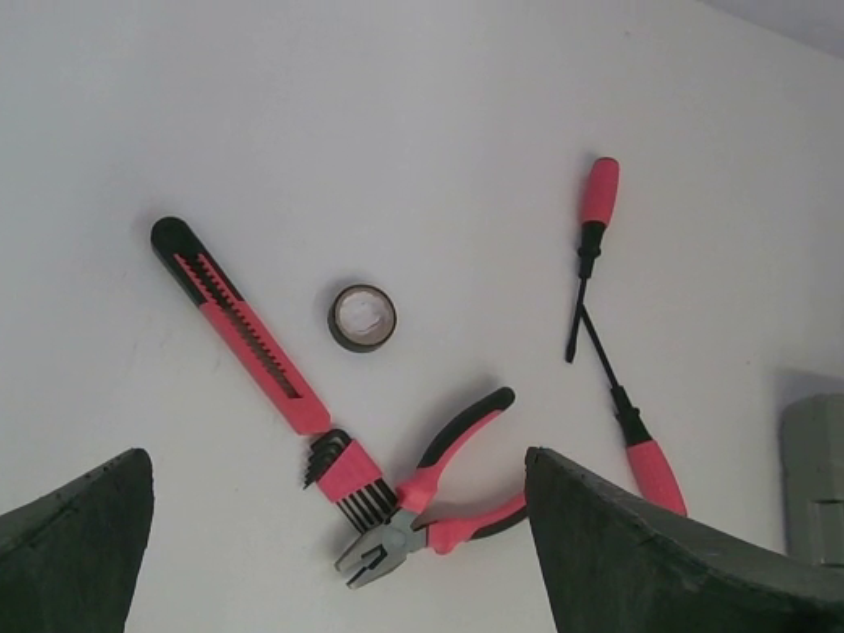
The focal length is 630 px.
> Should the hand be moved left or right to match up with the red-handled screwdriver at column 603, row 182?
right
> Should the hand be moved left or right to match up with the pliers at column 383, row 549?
right
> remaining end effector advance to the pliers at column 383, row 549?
7.8 cm
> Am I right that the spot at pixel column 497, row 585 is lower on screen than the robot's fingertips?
yes
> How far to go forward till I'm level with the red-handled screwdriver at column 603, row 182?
33.1 cm
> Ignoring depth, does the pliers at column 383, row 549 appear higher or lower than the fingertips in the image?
lower
